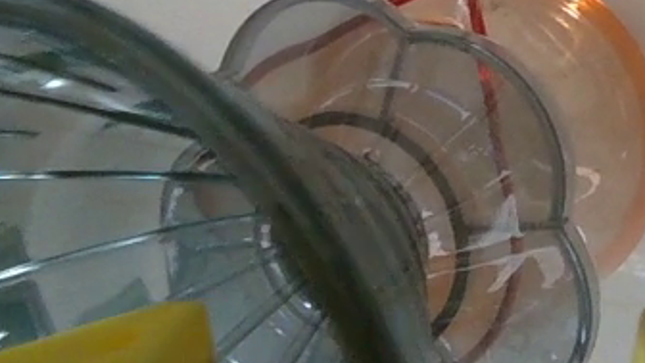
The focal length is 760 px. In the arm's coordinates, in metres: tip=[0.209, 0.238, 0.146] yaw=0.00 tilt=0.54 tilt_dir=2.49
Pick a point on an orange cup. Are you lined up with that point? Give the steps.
Orange cup: pixel (590, 91)
Spot straight below the gripper: (626, 127)
Offset right in the picture ≈ -0.011 m
Offset up in the picture ≈ 0.009 m
Picture right, in the arm's axes = (cos(yaw), sin(yaw)) = (cos(0.00), sin(0.00)) = (1.000, 0.000)
Picture up, in the arm's axes = (-sin(yaw), cos(yaw)) = (0.000, 1.000)
Move = offset right × picture right + offset up × picture up = -0.011 × (1.000, 0.000) + 0.009 × (0.000, 1.000) = (-0.011, 0.009) m
Target = tip + move = (0.209, 0.238) + (-0.011, 0.009) = (0.198, 0.247) m
Distance to move = √((-0.011)² + 0.009²) = 0.014 m
Lined up (within 0.02 m)? 0.014 < 0.02, so yes
